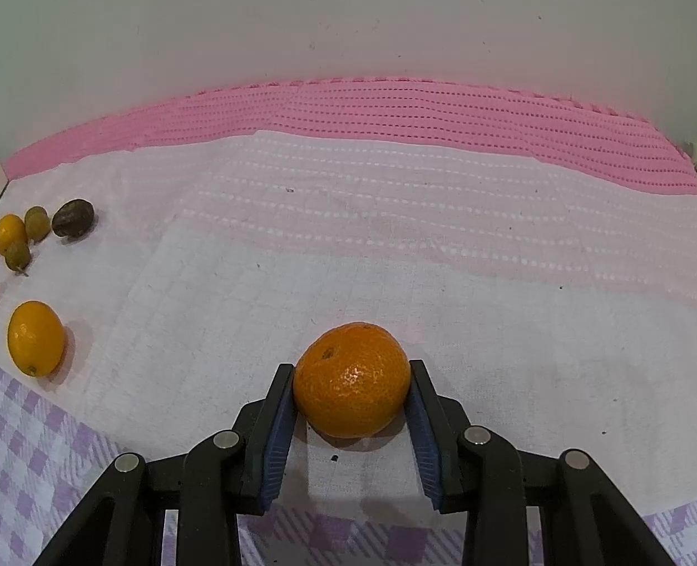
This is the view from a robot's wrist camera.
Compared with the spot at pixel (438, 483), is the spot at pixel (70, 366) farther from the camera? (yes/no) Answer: Yes
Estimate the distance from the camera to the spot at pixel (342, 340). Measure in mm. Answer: Roughly 108 millimetres
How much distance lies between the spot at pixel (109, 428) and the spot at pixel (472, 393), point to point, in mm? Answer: Roughly 150 millimetres
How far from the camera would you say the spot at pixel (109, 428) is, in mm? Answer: Roughly 110 millimetres
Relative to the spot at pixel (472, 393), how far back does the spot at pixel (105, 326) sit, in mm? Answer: Roughly 27 millimetres
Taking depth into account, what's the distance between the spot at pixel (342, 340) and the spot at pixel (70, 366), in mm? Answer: Roughly 145 millimetres
